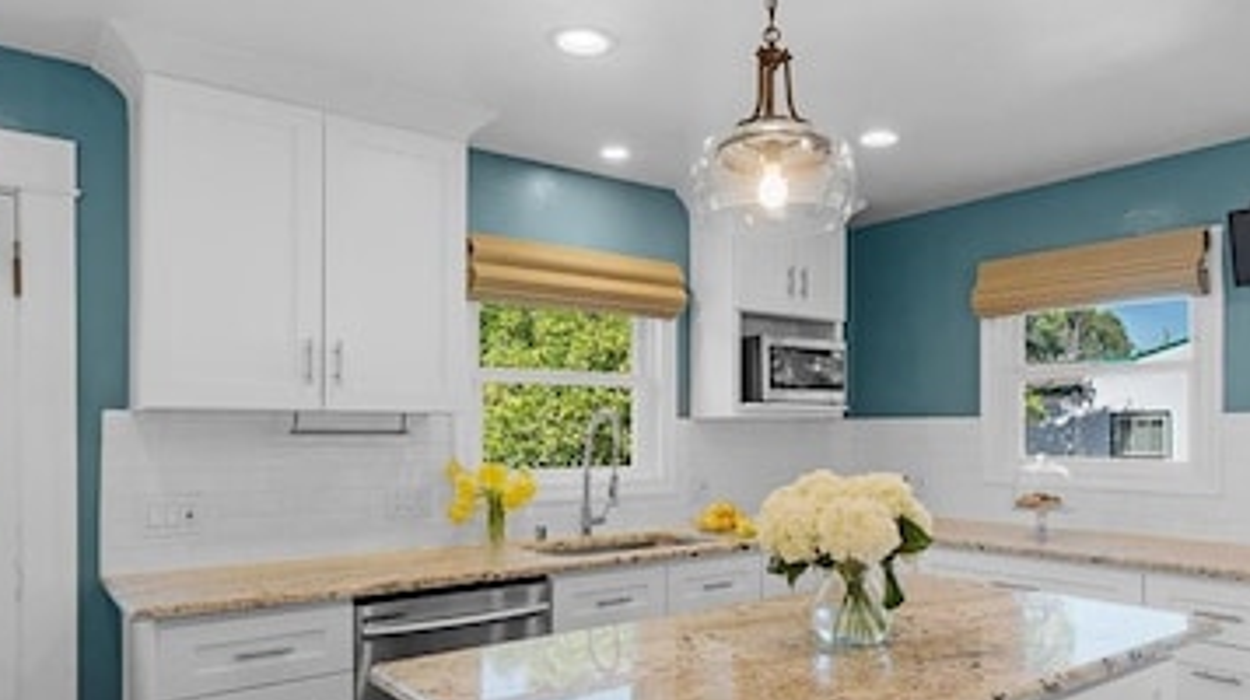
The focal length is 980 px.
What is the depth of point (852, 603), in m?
1.927
